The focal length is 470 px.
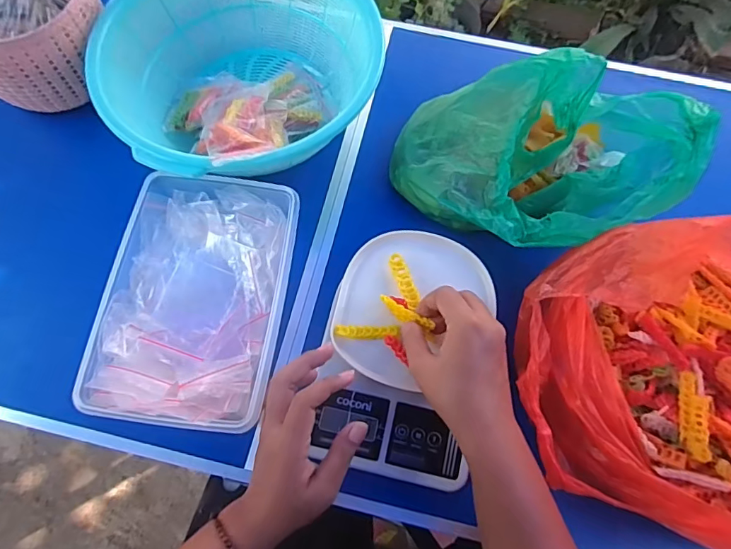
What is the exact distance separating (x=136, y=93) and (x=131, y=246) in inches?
8.12

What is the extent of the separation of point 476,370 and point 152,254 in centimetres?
32.5

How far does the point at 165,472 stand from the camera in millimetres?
1021

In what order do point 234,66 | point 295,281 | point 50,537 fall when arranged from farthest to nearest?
1. point 50,537
2. point 234,66
3. point 295,281

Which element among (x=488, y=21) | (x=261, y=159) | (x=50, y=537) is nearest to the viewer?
(x=261, y=159)

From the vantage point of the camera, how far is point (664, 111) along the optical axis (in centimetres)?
47.4

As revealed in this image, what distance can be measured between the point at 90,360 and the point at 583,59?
0.532 m

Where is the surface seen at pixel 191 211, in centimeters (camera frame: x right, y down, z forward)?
(-17.4, -6.3, 47.0)

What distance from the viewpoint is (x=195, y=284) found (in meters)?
0.446

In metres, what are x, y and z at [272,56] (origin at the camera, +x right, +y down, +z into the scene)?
(-0.122, -0.287, 0.616)

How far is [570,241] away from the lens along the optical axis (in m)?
0.452

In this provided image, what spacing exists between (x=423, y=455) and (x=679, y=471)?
0.206m

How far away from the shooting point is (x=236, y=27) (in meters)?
0.607

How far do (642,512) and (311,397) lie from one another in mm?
280

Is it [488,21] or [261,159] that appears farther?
[488,21]

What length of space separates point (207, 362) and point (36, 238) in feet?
0.890

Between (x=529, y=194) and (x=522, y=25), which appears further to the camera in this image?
(x=522, y=25)

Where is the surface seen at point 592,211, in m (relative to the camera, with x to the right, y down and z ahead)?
(0.244, -0.067, 0.504)

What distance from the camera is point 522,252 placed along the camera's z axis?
1.652ft

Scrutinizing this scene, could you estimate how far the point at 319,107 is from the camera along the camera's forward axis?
56.6cm

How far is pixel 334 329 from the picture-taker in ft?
1.436

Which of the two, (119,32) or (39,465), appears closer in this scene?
(119,32)

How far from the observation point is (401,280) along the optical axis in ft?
1.483
